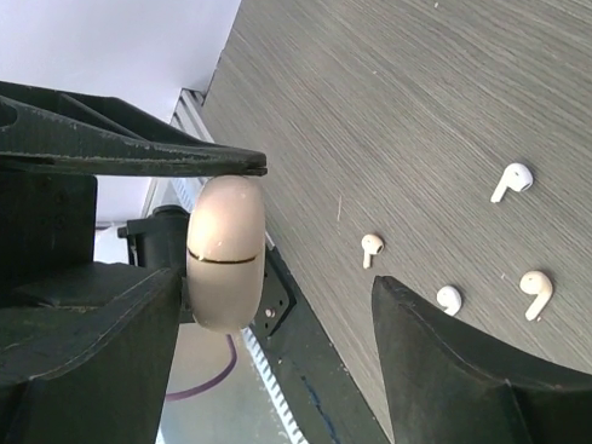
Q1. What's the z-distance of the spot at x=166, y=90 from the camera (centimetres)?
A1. 72.0 centimetres.

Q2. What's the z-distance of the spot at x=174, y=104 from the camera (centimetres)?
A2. 74.5 centimetres.

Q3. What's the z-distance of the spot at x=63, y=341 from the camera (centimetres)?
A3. 8.5 centimetres.

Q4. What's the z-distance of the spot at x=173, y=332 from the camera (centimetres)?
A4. 13.7 centimetres.

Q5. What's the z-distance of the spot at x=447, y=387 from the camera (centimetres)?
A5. 8.1 centimetres.

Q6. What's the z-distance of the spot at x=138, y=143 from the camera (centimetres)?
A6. 14.5 centimetres.

